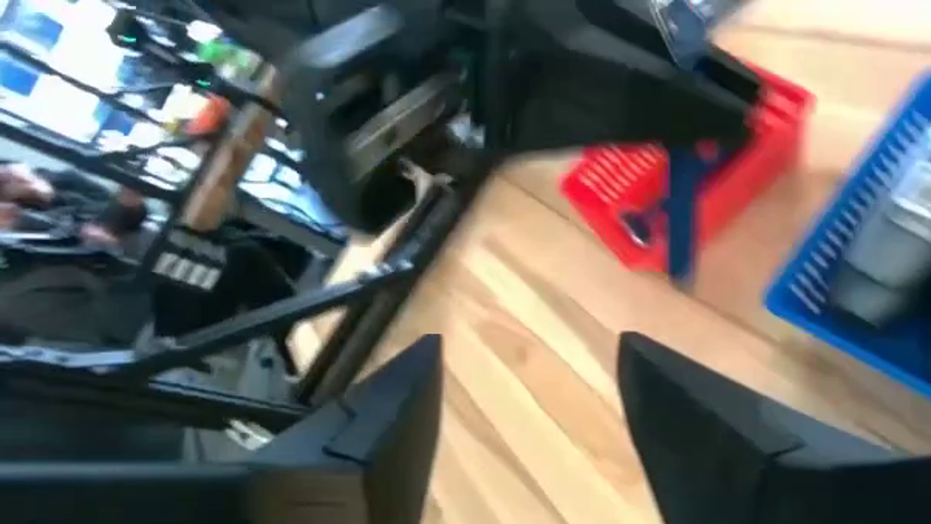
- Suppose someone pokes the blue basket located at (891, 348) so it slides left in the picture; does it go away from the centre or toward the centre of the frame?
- toward the centre
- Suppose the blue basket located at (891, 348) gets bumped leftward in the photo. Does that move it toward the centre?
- yes
